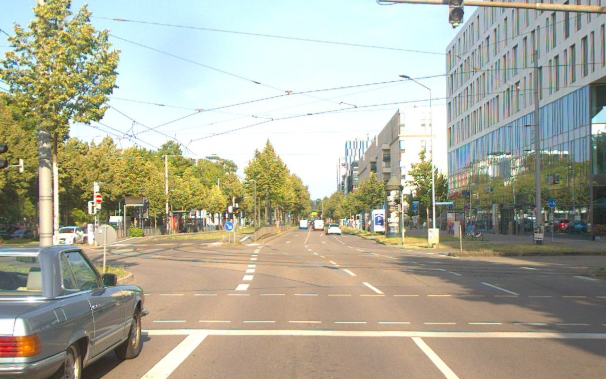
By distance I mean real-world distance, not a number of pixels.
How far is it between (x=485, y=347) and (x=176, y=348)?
391 centimetres

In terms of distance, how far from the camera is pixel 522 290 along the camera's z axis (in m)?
17.9

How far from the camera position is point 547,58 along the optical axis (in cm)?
6746

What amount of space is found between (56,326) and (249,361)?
3294 millimetres

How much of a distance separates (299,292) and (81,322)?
10952mm

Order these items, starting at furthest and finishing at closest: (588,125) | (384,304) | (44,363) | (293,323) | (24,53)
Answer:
(588,125) > (24,53) > (384,304) > (293,323) > (44,363)

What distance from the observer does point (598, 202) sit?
2361 inches

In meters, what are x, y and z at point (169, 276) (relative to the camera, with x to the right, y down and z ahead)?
(-3.78, 2.36, 22.90)

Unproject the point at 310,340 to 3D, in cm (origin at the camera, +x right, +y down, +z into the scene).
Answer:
(9, 191, 1065)

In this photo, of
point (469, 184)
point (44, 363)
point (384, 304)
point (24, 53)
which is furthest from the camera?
point (469, 184)

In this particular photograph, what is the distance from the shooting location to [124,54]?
1871 centimetres

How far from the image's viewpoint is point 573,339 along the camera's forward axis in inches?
426

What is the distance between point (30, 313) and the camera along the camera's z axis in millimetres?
6065

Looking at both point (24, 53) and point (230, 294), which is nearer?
point (230, 294)

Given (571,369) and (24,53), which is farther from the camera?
(24,53)

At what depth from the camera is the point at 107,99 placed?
61.2 feet

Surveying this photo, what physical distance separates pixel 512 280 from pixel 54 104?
39.1ft

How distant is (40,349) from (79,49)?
45.1 ft

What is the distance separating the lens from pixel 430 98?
50.5 meters

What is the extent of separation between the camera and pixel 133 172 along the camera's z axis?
73813 millimetres

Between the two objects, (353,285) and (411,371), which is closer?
(411,371)

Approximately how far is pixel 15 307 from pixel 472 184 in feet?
213

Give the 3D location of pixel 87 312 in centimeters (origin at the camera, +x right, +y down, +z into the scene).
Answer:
(-184, 101, 690)
